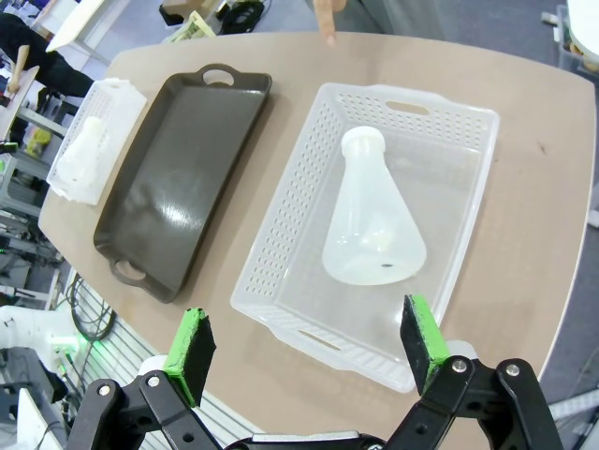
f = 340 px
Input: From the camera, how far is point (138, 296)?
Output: 53.6 cm.
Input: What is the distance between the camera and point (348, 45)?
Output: 48.2 cm.
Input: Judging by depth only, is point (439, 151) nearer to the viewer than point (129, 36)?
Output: Yes.
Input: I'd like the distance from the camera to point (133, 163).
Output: 61.0 cm.
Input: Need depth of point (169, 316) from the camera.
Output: 49.6 cm.
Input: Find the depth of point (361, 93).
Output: 36.9 cm.
